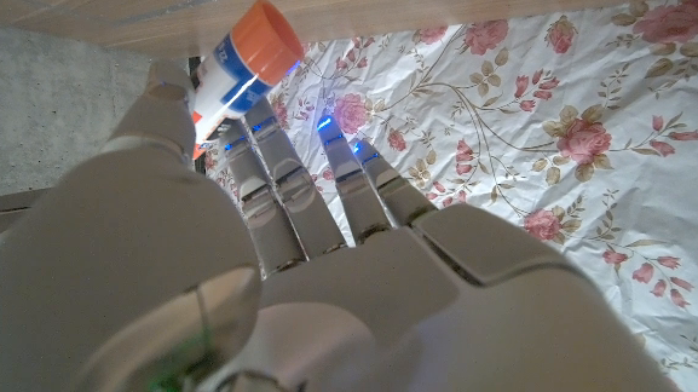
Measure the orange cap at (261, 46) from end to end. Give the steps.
True size ≈ 2.3 cm
Endpoints: (246, 62), (287, 21)
Size in the image = √((287 − 246)² + (62 − 21)²) = 58 px
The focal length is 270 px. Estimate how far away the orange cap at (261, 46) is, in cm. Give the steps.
Distance from the camera = focal length × true size / size in the image = 270 × 2.3 / 58 = 10.7 cm
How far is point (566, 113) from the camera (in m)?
0.393
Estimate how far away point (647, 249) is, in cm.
36.2
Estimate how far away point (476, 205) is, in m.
0.470
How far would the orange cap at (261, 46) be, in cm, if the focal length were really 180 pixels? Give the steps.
Distance from the camera = focal length × true size / size in the image = 180 × 2.3 / 58 = 7.1 cm
